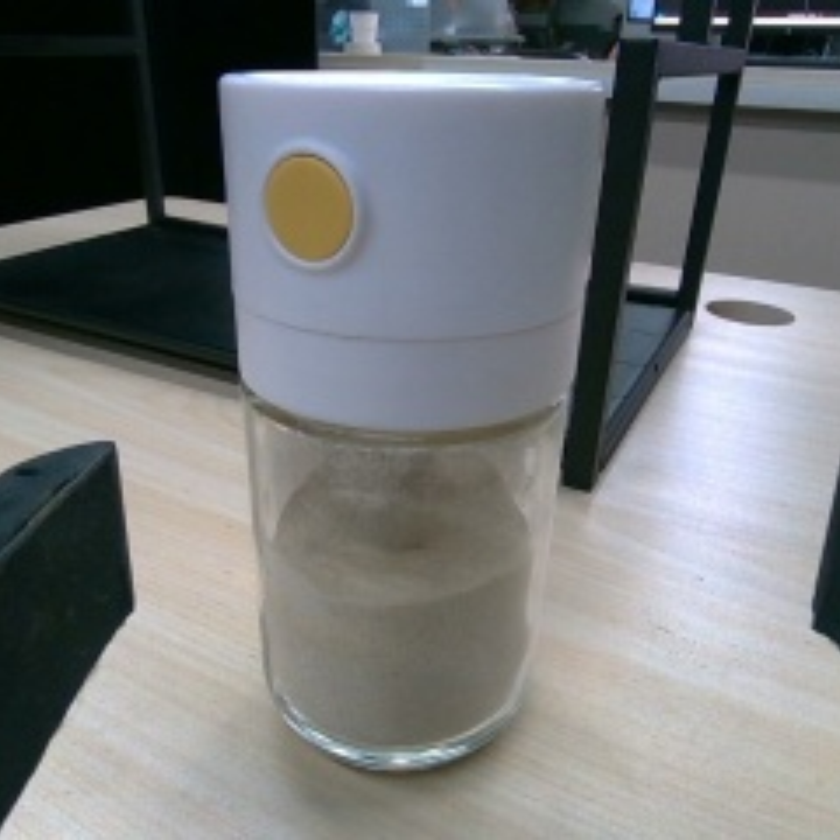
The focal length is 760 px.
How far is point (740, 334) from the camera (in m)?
0.408
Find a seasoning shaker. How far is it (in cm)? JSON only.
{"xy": [411, 404], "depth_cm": 11.0}
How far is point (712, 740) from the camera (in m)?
0.164
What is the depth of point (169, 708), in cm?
16.9
